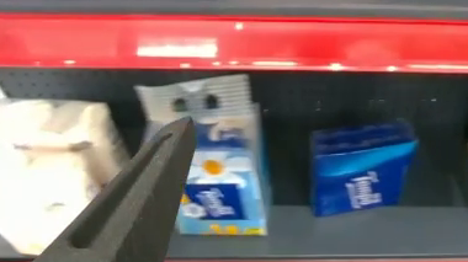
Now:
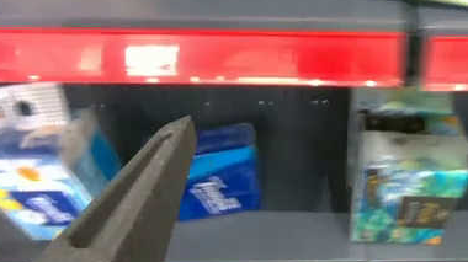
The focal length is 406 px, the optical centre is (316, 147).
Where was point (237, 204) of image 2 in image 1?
[379, 199]
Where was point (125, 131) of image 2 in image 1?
hidden
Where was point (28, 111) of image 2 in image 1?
[215, 104]
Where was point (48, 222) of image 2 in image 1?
[205, 215]
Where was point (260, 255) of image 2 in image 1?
[408, 248]
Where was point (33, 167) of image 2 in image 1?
[220, 160]
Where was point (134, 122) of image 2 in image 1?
hidden
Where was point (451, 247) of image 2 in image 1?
out of view
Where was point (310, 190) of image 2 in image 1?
[441, 185]
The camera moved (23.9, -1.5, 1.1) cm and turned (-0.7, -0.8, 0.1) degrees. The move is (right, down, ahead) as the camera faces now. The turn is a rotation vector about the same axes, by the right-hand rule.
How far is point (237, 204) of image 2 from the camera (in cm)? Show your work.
Same point in image 1: (379, 199)
Lens distortion: small
With the camera's turn undone = (379, 199) rotated by (0.7, 0.8, -0.1) degrees = (385, 194)
Parallax in x = 385 - 237 = 148 px
Pixels from centre = 385 - 316 = 69 px
Depth = (focal length * move right - pixels from centre * move ahead) / parallax = (406 * 23.9 - 69 * 1.1) / 148 = (9703.4 - 75.9) / 148 = 9627.5 / 148 = 65.1 cm
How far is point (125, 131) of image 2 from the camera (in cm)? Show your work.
Same point in image 1: hidden, so can't triangulate
Estimated depth ~ 75.1 cm
